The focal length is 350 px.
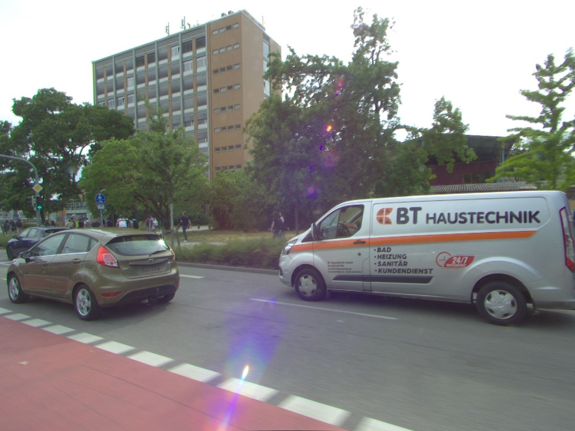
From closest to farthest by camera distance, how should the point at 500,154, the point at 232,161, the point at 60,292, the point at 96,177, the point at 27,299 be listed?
1. the point at 60,292
2. the point at 27,299
3. the point at 96,177
4. the point at 500,154
5. the point at 232,161

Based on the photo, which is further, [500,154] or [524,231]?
[500,154]

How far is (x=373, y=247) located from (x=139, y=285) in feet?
12.9

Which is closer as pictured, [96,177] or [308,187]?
[308,187]

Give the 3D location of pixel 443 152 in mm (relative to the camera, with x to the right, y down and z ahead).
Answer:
(7858, -3071, 17755)

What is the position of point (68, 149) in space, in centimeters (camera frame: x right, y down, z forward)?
(-3334, -971, 5413)

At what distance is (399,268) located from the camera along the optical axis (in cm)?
598

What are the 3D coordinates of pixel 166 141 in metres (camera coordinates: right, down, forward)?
(-4.55, -2.66, 13.35)

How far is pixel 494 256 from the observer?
5272 mm

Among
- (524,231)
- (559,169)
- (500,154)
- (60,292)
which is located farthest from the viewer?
(500,154)

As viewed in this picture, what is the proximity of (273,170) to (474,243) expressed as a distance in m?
12.9

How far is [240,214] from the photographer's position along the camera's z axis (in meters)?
32.2

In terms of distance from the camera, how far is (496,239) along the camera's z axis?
527 centimetres

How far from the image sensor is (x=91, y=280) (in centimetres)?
549

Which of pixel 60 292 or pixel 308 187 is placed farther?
pixel 308 187

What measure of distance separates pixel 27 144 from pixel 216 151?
30.1 metres

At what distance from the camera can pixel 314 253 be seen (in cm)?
692

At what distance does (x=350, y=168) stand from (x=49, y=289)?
52.9 ft

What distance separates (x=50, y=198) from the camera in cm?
4985

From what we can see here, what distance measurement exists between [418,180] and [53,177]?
55.4 m

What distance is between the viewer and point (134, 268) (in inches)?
218

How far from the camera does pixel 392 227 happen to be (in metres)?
6.12

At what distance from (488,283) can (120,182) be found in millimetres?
23780
